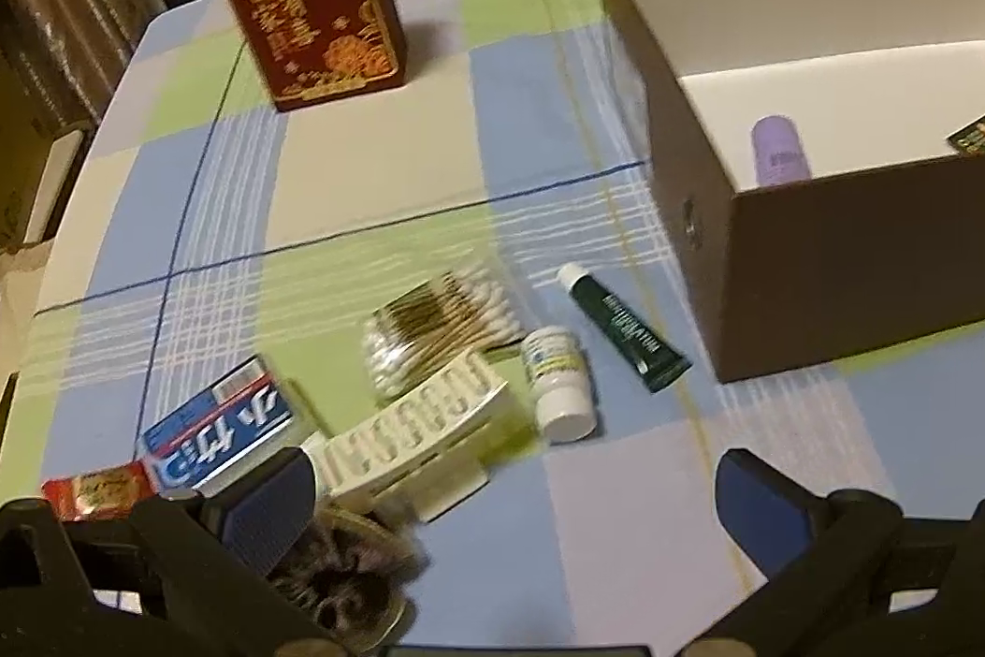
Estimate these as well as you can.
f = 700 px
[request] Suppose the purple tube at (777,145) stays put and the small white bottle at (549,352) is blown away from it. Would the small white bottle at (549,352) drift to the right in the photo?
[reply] no
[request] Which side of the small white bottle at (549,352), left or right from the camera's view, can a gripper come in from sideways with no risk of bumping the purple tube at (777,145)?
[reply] left
